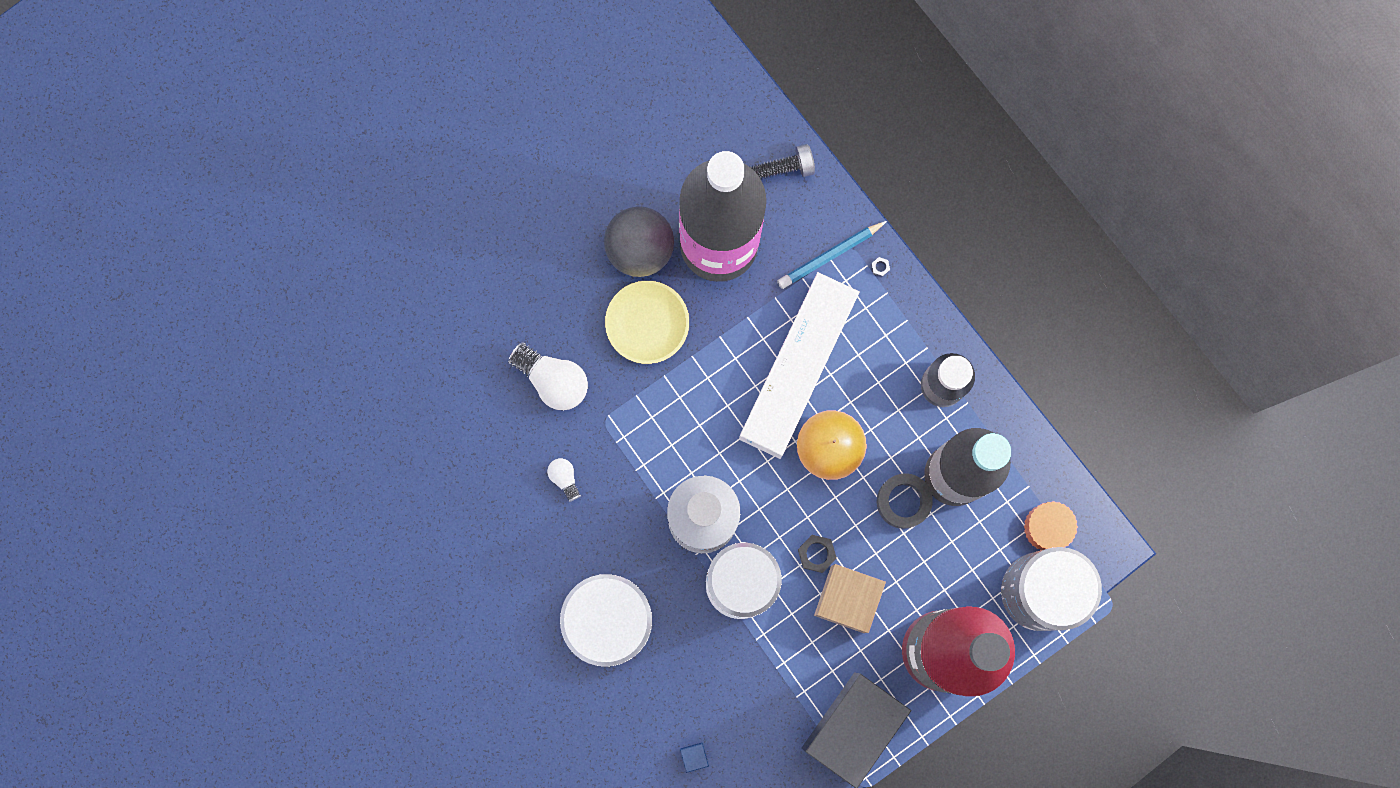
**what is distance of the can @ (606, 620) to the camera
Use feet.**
6.0

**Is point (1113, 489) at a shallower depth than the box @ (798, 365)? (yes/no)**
No

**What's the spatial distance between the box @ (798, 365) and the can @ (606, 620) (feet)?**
1.0

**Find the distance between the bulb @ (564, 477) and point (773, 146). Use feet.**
1.3

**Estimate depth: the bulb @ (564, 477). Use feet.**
6.1

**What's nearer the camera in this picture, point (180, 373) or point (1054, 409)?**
point (180, 373)

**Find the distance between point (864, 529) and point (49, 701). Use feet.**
2.6

